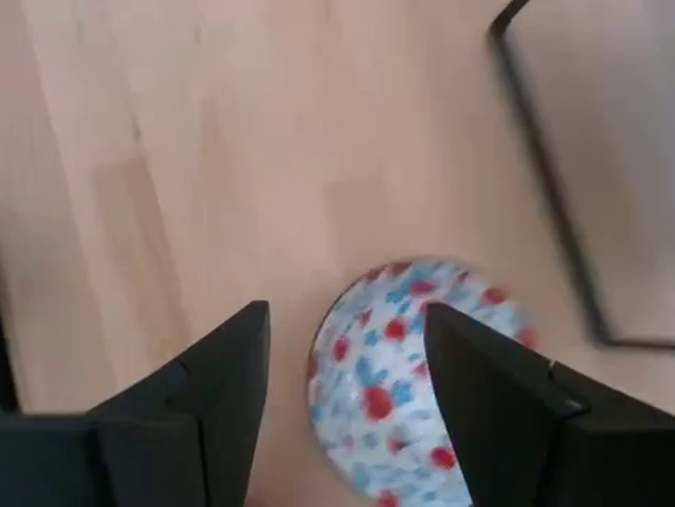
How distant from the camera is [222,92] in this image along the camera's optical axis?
277 mm

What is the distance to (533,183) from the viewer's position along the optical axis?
0.31 m

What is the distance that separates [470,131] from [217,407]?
28.8 cm

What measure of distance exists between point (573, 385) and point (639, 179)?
1.057ft

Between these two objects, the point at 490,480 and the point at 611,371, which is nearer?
the point at 490,480

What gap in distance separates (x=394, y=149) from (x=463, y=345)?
0.23 meters

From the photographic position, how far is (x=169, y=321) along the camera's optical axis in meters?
0.26

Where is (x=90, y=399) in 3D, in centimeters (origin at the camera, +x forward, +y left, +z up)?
(24.2, 13.7, -8.1)

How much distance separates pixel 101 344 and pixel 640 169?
372mm

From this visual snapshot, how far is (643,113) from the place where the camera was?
0.34m

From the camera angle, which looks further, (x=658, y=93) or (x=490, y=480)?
(x=658, y=93)

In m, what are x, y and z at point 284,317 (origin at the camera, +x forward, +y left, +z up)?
(0.268, 0.032, -0.038)

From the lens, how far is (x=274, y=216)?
0.27 metres

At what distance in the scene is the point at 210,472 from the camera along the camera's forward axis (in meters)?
0.06

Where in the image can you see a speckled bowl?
[415, 373]

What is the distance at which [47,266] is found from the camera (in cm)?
24.5

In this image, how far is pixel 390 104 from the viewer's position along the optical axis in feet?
0.98

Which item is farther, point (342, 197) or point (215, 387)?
point (342, 197)
